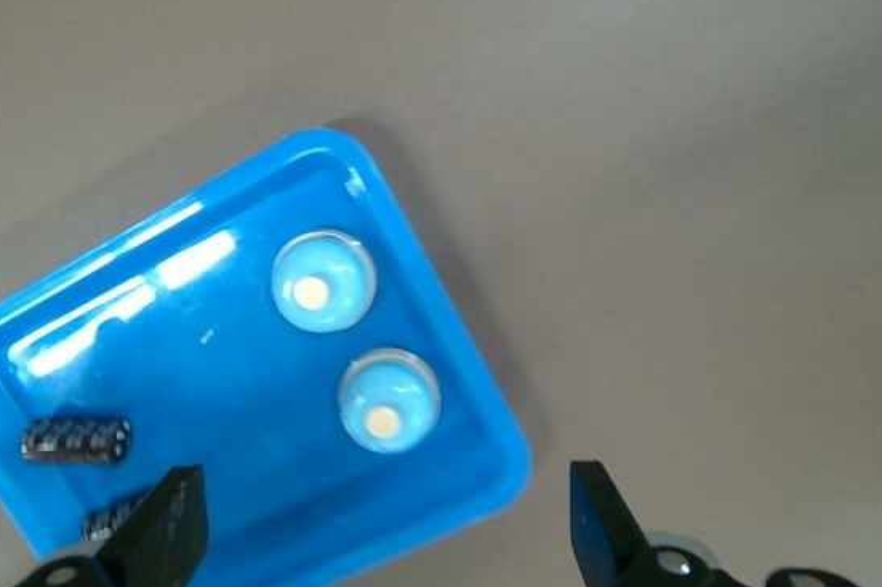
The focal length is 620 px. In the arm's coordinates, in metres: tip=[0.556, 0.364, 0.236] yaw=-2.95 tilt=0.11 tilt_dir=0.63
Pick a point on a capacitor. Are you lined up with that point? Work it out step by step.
Capacitor: pixel (77, 437)
Where the gripper would land: (438, 297)
Gap right in the picture ≈ -0.240 m
Gap up in the picture ≈ -0.098 m
Picture right, in the arm's axes = (cos(yaw), sin(yaw)) = (cos(-2.95), sin(-2.95)) = (-0.982, -0.190)
Picture up, in the arm's axes = (-sin(yaw), cos(yaw)) = (0.190, -0.982)
Move = gap right · picture right + gap up · picture up = -0.240 · (-0.982, -0.190) + (-0.098) · (0.190, -0.982) = (0.217, 0.142) m
New position = tip + move = (0.556, 0.364) + (0.217, 0.142) = (0.773, 0.506) m
Distance to move = √(0.217² + 0.142²) = 0.259 m
Lined up (within 0.02 m)? 0.259 ≥ 0.02, so no
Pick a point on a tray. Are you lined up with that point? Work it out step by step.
Tray: pixel (200, 341)
Where the gripper would land: (438, 297)
Gap right in the picture ≈ -0.161 m
Gap up in the picture ≈ -0.039 m
Picture right, in the arm's axes = (cos(yaw), sin(yaw)) = (cos(-2.95), sin(-2.95)) = (-0.982, -0.190)
Picture up, in the arm's axes = (-sin(yaw), cos(yaw)) = (0.190, -0.982)
Move = gap right · picture right + gap up · picture up = -0.161 · (-0.982, -0.190) + (-0.039) · (0.190, -0.982) = (0.151, 0.069) m
New position = tip + move = (0.556, 0.364) + (0.151, 0.069) = (0.707, 0.433) m
Distance to move = √(0.151² + 0.069²) = 0.166 m
Lined up (within 0.02 m)? 0.166 ≥ 0.02, so no
